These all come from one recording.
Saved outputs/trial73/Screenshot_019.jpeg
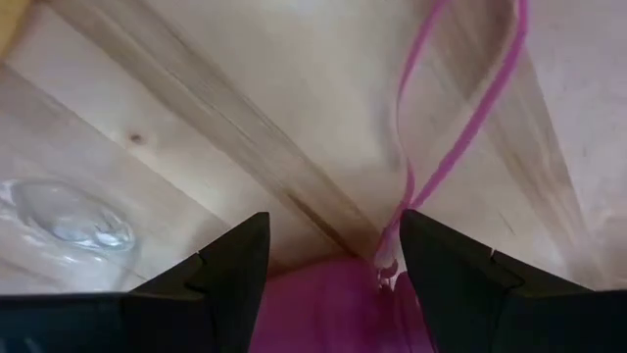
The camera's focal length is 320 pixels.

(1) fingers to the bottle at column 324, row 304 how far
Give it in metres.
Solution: 0.036
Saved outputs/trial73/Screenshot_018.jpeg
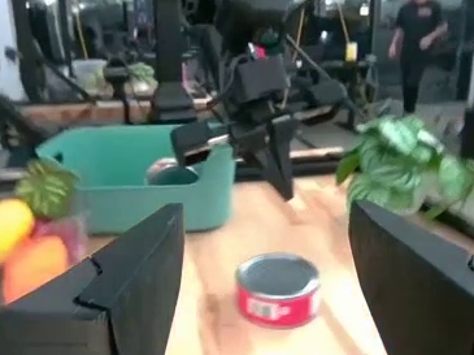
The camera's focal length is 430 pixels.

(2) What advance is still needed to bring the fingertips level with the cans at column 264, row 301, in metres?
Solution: 0.222
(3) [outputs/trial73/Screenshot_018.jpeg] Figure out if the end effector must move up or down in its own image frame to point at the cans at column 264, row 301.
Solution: down
